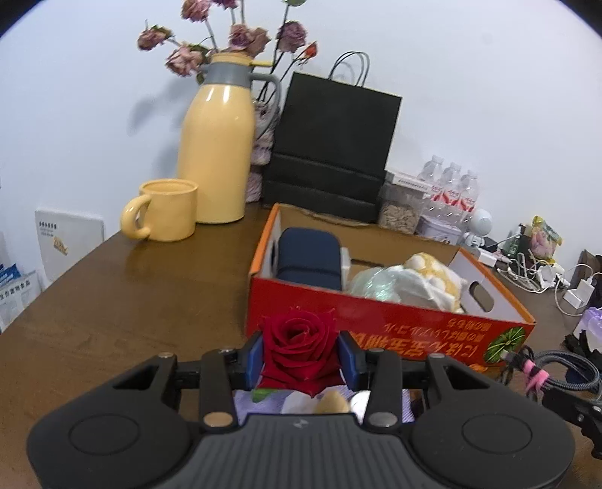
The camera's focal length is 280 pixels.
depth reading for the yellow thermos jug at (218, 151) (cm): 42
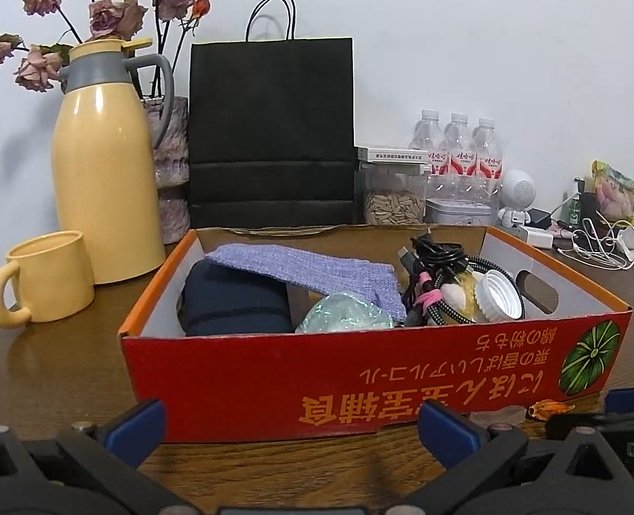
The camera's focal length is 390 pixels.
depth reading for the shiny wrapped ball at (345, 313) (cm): 22
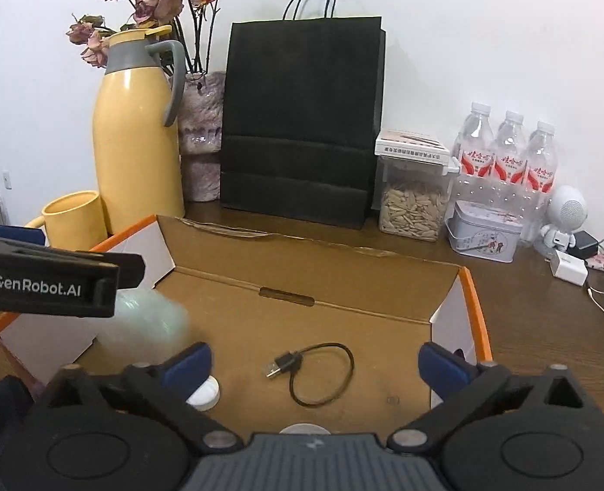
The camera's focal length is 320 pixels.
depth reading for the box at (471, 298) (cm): 21
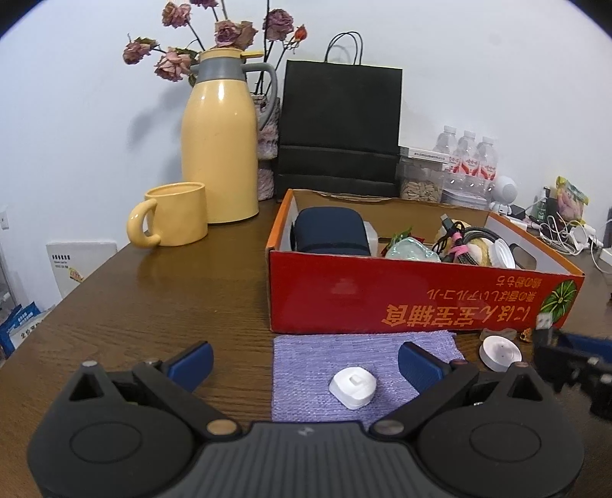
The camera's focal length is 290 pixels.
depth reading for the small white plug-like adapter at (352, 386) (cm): 16
